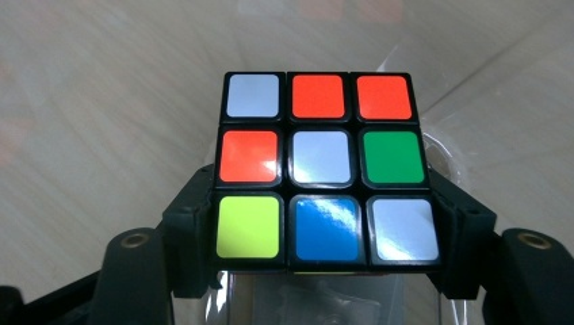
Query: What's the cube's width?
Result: 5.7 centimetres
